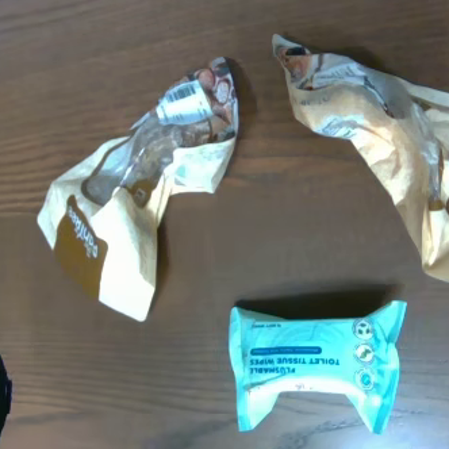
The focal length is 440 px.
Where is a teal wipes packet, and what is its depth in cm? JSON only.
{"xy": [322, 355], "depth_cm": 28.5}
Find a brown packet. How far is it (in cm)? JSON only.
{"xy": [106, 203], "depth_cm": 33.9}
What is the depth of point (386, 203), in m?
0.325
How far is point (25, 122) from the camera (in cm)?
43.5
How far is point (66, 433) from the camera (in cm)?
38.8
